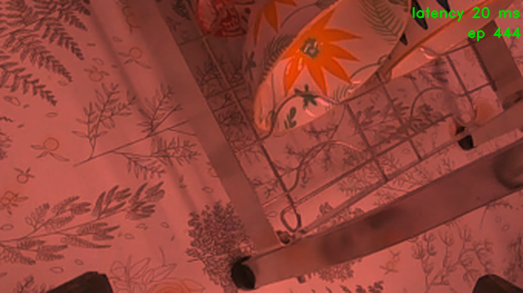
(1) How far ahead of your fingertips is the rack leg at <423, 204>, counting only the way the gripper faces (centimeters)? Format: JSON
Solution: {"estimate_cm": 10.0}
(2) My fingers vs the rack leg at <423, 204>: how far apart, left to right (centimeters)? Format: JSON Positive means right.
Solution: {"right_cm": 6.1}
